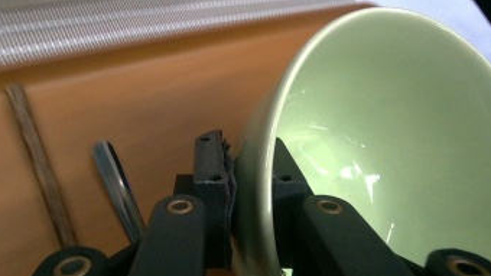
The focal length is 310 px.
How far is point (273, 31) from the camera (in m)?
0.221
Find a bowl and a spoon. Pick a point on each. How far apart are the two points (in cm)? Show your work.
Bowl: at (390, 140), depth ≈ 16.9 cm
Spoon: at (117, 191), depth ≈ 14.3 cm
Gap across the image ≈ 14.2 cm
Depth gap = 16.9 − 14.3 = 2.6 cm
Distance = √(gap across the image² + depth gap²) = √(14.2² + 2.6²) = 14.4 cm
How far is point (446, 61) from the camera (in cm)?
12.0
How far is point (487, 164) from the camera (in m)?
0.133
